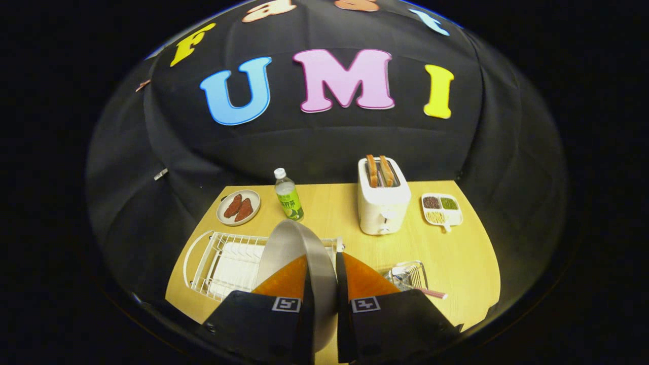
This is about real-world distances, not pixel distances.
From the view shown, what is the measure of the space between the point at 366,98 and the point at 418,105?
0.22 metres

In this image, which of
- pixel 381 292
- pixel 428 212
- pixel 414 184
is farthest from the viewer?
pixel 414 184

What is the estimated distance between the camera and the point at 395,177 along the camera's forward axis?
416 millimetres

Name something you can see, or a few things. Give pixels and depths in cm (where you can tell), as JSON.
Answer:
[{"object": "small wire basket", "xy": [407, 277]}, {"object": "plate", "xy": [299, 253]}, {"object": "small dish", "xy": [238, 207], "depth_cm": 57.2}, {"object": "spoon", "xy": [428, 292]}, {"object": "bottle", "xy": [289, 201], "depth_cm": 44.9}, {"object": "white toaster", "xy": [383, 203], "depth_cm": 35.7}]

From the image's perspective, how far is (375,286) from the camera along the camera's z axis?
0.08m

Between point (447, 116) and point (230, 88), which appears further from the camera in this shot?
point (447, 116)

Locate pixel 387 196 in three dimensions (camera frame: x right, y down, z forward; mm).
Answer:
(133, 21, 361)

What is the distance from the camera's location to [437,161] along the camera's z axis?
2.222 feet

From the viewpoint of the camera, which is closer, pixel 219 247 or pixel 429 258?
pixel 429 258

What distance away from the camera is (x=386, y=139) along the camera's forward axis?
613 mm

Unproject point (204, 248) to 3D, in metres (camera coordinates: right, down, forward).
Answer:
(-0.435, 0.237, 0.424)

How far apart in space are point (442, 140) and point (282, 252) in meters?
0.79

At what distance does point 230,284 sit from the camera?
1.046 feet

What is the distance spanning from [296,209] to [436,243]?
1.415ft

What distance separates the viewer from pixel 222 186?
0.80 meters

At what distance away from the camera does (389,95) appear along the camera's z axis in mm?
489

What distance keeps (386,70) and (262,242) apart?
78.3 cm

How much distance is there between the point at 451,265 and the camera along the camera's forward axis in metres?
0.31
